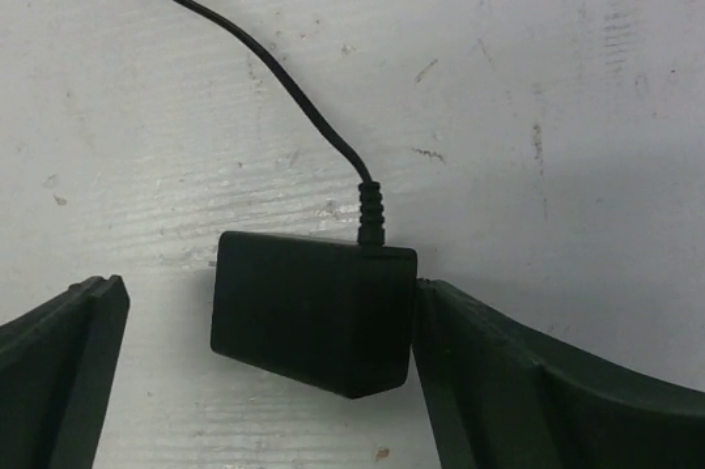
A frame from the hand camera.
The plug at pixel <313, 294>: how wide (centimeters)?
~3.6 cm.
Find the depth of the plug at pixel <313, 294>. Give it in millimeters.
~142 mm.
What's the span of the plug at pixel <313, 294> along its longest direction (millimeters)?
~53 mm.
